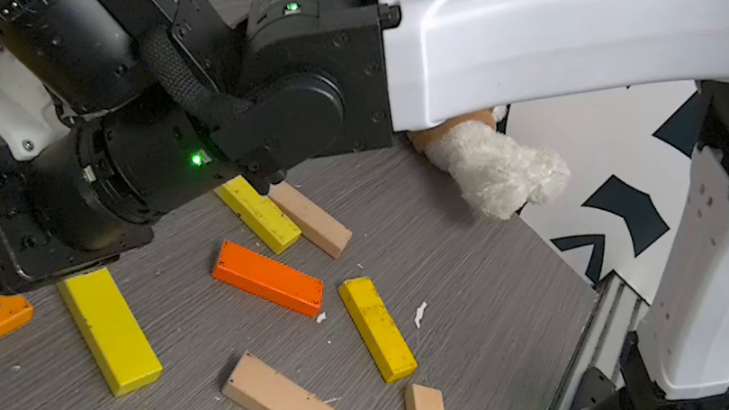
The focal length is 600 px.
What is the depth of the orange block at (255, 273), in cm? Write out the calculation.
Physical span ≈ 8.9 cm
Edge pixels: (219, 258), (322, 301)
Span in the image = √((322 - 219)² + (301 - 258)²) = 112 px
Depth = focal length × physical span / span in the image = 600 × 8.9 / 112 = 47.7 cm
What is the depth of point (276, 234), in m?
0.52
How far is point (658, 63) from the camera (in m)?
0.28
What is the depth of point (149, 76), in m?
0.26
